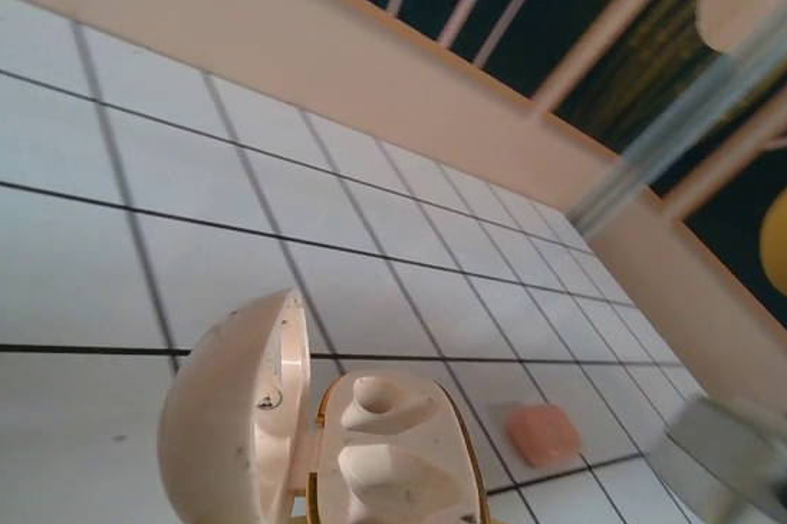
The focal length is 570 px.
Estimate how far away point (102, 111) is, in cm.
35.6
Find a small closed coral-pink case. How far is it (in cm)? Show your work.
Location: (546, 434)
Endpoints: (529, 406), (558, 464)
Apparent size = √((558 - 529)² + (464 - 406)²) = 65 px
Real size ≈ 4.3 cm
Depth = focal length × real size / apparent size = 570 × 4.3 / 65 = 37.7 cm
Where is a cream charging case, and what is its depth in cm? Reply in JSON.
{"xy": [397, 494], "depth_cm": 7.8}
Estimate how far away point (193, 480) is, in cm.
6.4
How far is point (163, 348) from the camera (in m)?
0.266
